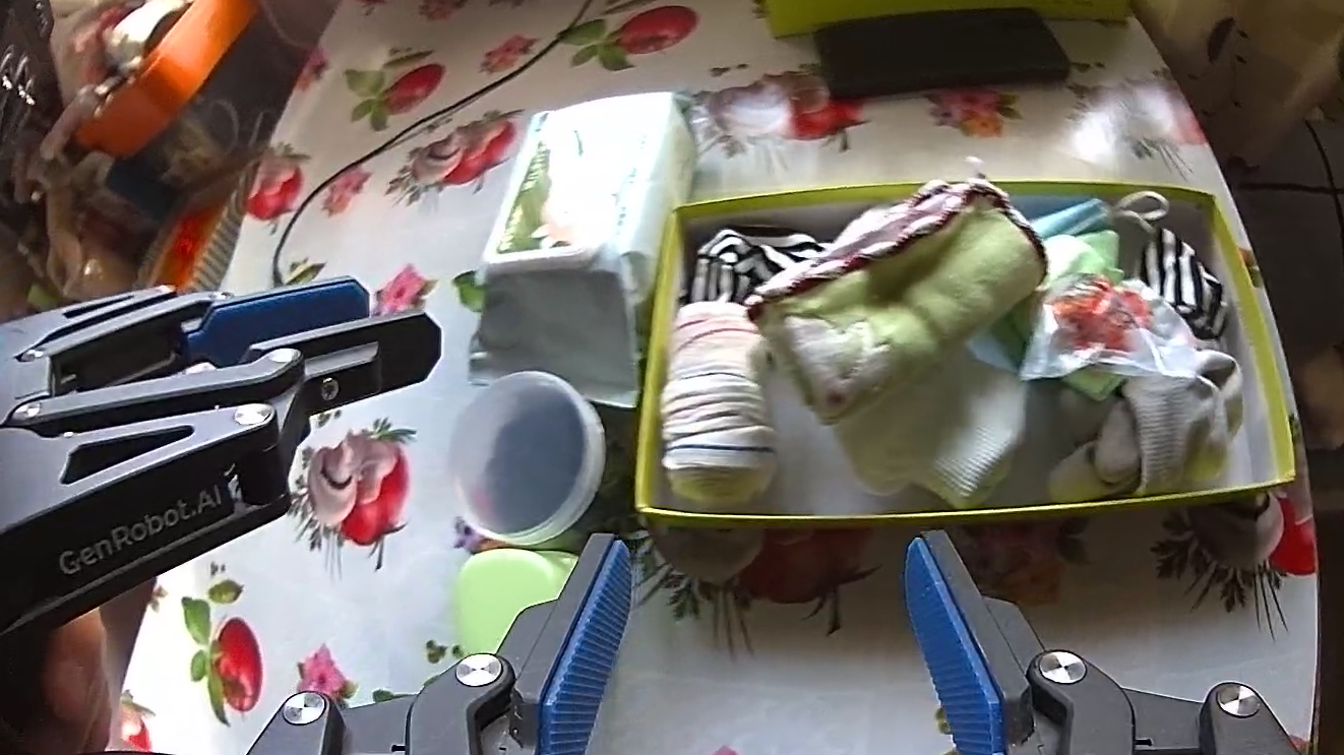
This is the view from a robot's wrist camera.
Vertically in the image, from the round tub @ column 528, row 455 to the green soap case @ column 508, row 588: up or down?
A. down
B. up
A

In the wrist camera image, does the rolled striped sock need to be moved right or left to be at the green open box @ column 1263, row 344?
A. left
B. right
B

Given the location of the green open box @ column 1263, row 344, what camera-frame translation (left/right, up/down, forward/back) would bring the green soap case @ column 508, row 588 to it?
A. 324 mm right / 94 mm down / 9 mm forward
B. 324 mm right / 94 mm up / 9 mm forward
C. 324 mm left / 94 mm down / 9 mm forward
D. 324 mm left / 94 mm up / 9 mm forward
B

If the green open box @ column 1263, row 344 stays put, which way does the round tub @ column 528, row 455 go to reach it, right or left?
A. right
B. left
A

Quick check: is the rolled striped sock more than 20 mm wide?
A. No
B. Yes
B

